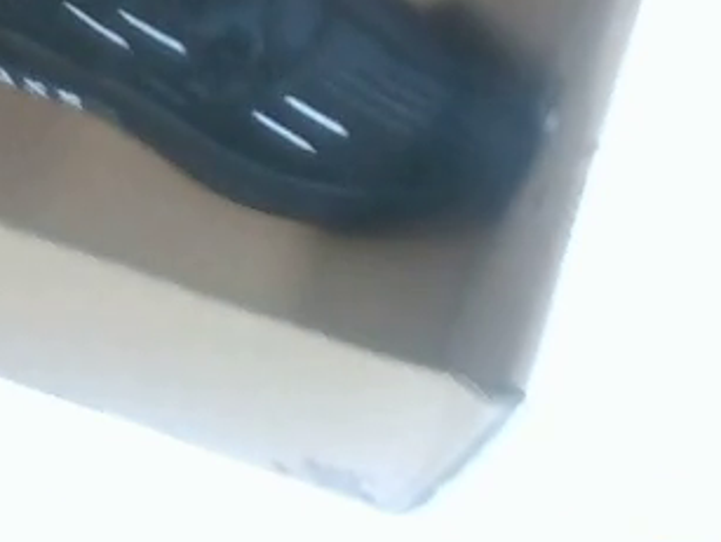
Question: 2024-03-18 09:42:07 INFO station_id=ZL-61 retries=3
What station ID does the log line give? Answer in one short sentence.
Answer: The station ID is ZL-61.

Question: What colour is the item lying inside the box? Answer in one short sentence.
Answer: It is a very dark colour, close to black with a bluish tint.

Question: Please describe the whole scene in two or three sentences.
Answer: An open tan box, probably cardboard, sits against a very bright white background. Inside it is a dark, curved item with short white streaks on its surface. The picture is blurry and overexposed, so fine details are hard to make out.

Question: How far would I have to move to get from the point at x=665, y=400 to the box at x=146, y=343 in a straight line (cm)?
Answer: 21.1 centimetres

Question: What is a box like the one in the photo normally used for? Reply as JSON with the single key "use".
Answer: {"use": "holding, storing or shipping things"}

Question: what is distance between the point at x=376, y=153 and the spot at x=196, y=24
Measure in cm.
Answer: 8.0 centimetres

Question: Would you say the spot at x=196, y=24 or the box at x=146, y=343 is farther from the camera?
Answer: the spot at x=196, y=24

Question: Which is further into the scene, the point at x=452, y=289 or the point at x=212, y=343?
Answer: the point at x=452, y=289

